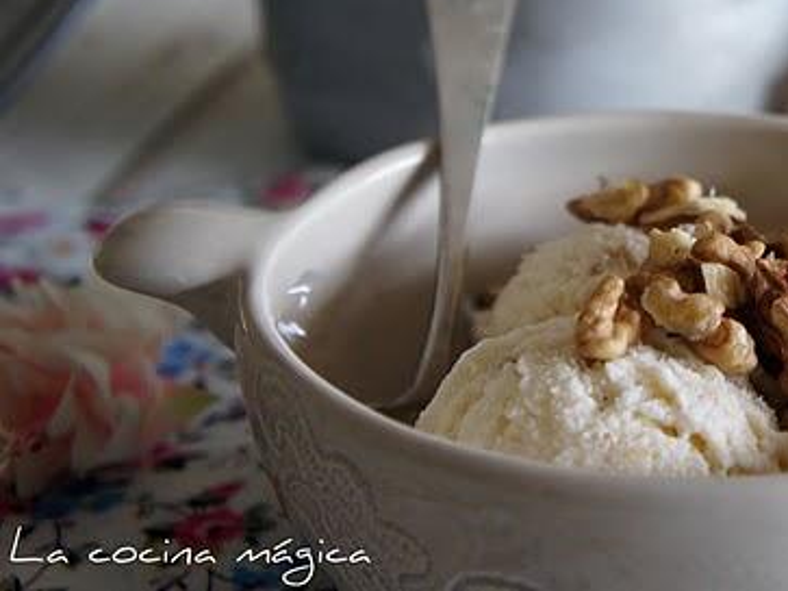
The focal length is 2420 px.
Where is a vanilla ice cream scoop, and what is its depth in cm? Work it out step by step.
Position in the image: (604, 407)
Edges: (439, 390), (782, 433)
Size in pixels = √((782 - 439)² + (433 - 390)²) = 346 px
Actual size ≈ 5.0 cm
Distance from the camera = focal length · actual size / size in pixels = 2420 · 5.0 / 346 = 35.0 cm
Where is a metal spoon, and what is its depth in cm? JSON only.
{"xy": [463, 118], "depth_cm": 41.8}
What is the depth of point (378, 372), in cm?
40.5
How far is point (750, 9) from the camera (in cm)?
53.4
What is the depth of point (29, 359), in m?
0.41
